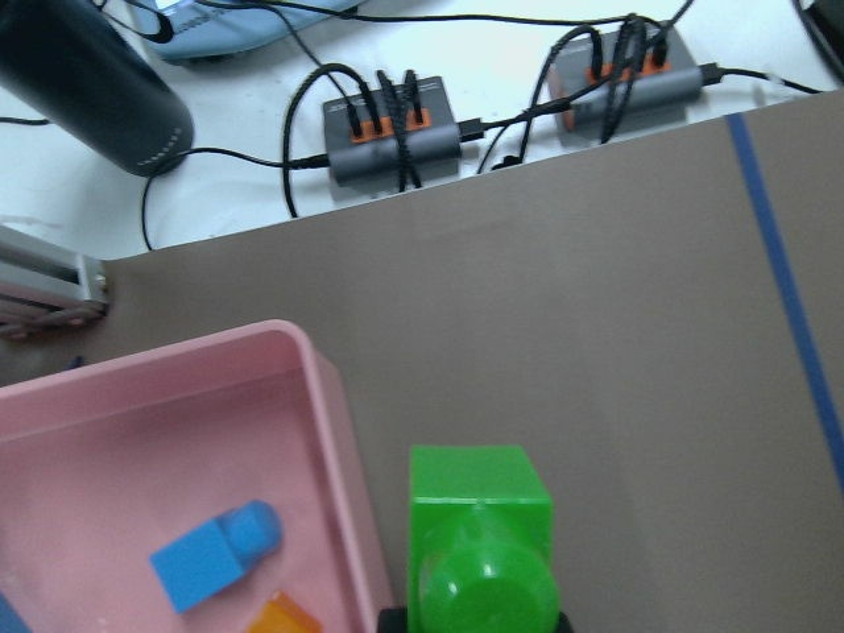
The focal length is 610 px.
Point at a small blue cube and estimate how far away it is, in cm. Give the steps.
Position in the image: (218, 553)
Opposite edges: (202, 523), (236, 580)
Size in the image = sqrt((236 - 202)**2 + (580 - 523)**2) = 66 px
True size ~ 3.2 cm
Depth = focal length * true size / size in the image = 610 * 3.2 / 66 = 29.6 cm
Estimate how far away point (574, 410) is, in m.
0.330
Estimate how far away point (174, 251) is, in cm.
35.0
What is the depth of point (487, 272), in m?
0.342
